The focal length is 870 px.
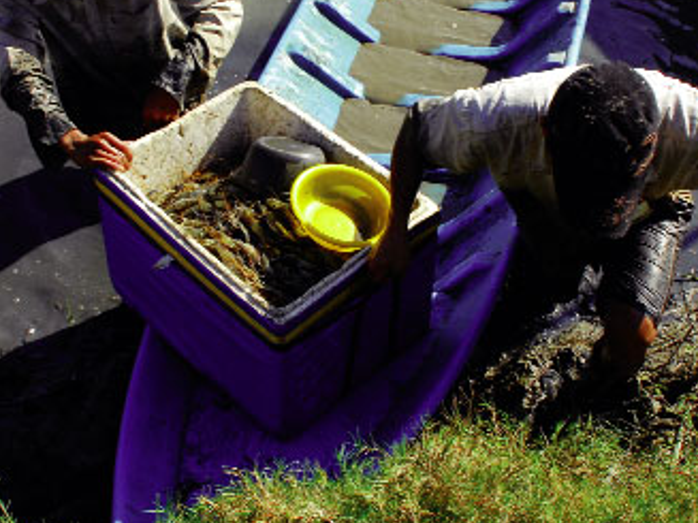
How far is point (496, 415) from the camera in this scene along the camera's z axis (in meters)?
3.52

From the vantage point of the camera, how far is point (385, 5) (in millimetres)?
5959

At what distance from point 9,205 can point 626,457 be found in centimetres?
373

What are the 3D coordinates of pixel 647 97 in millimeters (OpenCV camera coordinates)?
(923, -511, 2700)

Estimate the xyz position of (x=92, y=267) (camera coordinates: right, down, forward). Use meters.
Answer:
(-1.44, 0.03, 4.89)

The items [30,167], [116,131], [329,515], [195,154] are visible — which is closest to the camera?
[329,515]

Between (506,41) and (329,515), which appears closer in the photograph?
(329,515)

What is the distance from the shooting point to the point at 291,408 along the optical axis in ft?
10.7

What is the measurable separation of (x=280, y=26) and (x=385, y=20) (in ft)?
2.67

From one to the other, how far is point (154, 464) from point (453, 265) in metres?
1.67

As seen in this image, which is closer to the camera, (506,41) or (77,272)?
(77,272)

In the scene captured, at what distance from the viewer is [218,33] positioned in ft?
12.5

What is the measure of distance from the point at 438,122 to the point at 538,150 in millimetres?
367

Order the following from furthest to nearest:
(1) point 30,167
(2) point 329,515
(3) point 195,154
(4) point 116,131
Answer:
(1) point 30,167 → (4) point 116,131 → (3) point 195,154 → (2) point 329,515

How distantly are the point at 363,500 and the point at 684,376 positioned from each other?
1.58 m

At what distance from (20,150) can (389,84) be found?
2384 millimetres

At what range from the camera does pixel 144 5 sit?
151 inches

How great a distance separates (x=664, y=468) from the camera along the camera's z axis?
126 inches

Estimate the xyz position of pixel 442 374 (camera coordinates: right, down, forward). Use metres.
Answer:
(0.37, 0.45, 3.56)

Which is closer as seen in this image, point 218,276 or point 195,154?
point 218,276

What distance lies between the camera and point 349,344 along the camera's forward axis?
10.9 ft

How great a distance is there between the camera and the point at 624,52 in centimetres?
650

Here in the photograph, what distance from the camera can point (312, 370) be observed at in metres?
3.20
